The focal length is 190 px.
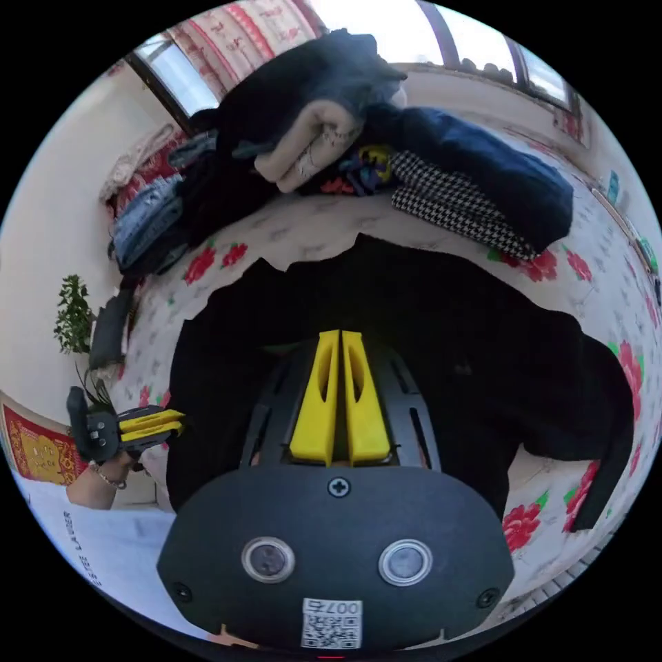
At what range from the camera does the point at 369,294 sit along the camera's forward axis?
10.10 inches

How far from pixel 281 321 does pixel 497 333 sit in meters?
0.29

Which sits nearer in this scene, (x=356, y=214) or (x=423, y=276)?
(x=423, y=276)

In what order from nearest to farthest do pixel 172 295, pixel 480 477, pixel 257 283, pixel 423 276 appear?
1. pixel 480 477
2. pixel 423 276
3. pixel 257 283
4. pixel 172 295

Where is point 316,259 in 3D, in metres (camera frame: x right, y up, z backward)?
(-0.026, 0.137, -0.327)

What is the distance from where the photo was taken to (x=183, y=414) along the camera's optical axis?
0.862 ft

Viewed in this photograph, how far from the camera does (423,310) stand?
22.4 centimetres

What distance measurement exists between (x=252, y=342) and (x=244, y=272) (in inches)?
6.45

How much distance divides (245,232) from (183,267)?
0.971 feet

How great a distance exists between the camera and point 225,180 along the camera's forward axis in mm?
381

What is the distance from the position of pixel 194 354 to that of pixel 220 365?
73mm

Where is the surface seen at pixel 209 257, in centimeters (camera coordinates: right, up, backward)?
(-36.0, 23.5, -47.9)

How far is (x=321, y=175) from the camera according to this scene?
35.6 cm

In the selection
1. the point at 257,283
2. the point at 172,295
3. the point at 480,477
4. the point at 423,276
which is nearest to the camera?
the point at 480,477

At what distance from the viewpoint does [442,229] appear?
274mm

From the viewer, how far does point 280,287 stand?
312 millimetres

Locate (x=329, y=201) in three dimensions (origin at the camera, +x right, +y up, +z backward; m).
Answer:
(-0.006, 0.323, -0.395)

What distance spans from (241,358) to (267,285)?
0.13m

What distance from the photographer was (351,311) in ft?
0.84

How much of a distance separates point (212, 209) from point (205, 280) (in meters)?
0.25

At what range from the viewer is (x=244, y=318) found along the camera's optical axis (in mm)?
311

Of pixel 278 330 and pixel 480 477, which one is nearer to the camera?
pixel 480 477

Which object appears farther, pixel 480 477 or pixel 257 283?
pixel 257 283
